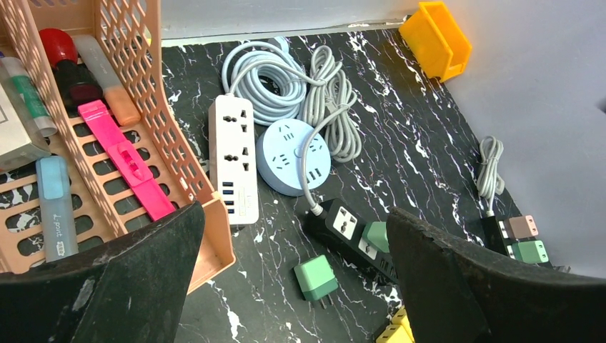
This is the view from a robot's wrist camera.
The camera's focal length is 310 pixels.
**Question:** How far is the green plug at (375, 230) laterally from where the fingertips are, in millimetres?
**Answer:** Right by 104 millimetres.

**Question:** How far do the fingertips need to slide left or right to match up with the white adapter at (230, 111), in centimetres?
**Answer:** Left by 8.0 centimetres.

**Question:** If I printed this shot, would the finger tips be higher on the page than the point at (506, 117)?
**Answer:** No.

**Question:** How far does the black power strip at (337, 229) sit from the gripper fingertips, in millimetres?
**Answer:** Approx. 262 millimetres.

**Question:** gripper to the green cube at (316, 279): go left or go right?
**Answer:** Right.

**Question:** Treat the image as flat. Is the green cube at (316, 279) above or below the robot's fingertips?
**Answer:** Below.

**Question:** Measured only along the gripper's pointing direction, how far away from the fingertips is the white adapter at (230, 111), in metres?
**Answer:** Approx. 0.219 metres.

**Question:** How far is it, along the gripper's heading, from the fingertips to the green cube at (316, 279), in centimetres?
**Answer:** Approx. 6.2 centimetres.

